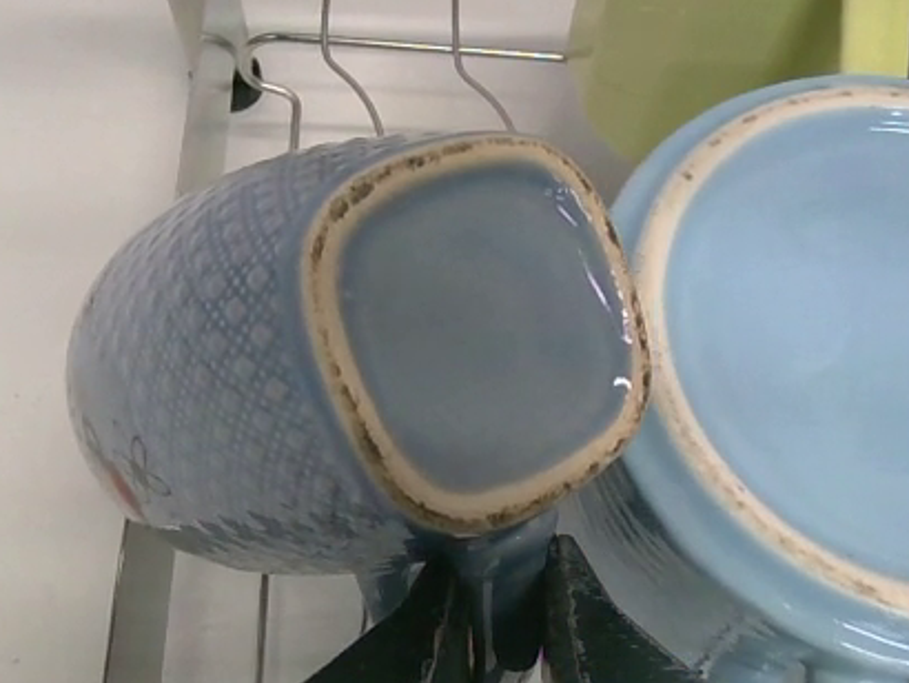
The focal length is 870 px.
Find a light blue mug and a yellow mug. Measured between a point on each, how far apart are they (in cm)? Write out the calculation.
Light blue mug: at (366, 351), depth ≈ 10.5 cm
Yellow mug: at (706, 5), depth ≈ 18.1 cm
Difference across the image ≈ 10.0 cm
Depth difference = 18.1 - 10.5 = 7.6 cm
Distance = sqrt(difference across the image^2 + depth difference^2) = sqrt(10.0^2 + 7.6^2) = 12.6 cm
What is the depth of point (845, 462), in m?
0.122
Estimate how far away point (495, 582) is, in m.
0.126
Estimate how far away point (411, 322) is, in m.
0.108
